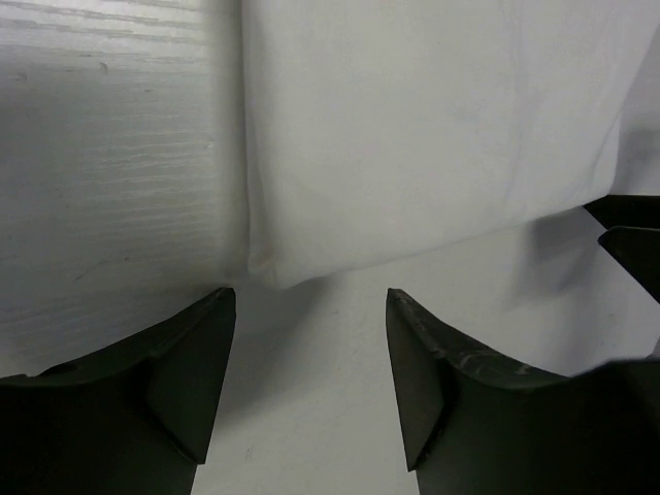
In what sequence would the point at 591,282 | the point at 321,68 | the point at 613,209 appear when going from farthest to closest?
the point at 591,282
the point at 613,209
the point at 321,68

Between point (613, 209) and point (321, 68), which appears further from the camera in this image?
point (613, 209)

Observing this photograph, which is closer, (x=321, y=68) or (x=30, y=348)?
(x=30, y=348)

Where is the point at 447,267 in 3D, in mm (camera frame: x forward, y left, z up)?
(223, -69, -9)

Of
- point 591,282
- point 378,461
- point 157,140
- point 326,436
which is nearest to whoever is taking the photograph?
point 157,140

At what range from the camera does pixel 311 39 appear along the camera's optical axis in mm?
133

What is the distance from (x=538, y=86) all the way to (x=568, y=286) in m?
0.194

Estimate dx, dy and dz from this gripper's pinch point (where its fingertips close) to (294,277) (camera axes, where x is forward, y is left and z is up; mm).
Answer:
(9, 6, 6)

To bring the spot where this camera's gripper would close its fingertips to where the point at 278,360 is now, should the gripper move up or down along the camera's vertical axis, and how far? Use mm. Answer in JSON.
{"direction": "down", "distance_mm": 31}

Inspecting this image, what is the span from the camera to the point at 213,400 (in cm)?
12.2

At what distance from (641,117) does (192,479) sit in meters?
0.369

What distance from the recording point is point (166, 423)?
0.283 ft

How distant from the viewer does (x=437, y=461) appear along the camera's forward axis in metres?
0.078

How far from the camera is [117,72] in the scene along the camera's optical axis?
4.19 inches

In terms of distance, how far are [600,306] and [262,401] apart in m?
0.371

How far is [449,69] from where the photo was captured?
0.560 feet

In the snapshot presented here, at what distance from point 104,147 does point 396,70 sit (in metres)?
0.109

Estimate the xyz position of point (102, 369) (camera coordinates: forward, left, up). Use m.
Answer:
(0.075, 0.041, -0.022)

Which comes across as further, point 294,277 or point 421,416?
point 294,277

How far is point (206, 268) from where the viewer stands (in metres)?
0.141

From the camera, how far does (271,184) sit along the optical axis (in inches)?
5.65

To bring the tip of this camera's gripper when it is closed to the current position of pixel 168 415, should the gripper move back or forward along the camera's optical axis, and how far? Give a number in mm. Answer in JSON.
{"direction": "back", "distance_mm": 62}

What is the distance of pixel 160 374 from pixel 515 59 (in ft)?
0.656

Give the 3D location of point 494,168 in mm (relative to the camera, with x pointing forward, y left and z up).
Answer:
(206, -88, 42)

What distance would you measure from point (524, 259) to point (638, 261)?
63mm

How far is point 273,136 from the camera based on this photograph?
13.8 cm

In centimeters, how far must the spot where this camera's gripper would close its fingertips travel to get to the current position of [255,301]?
2.3
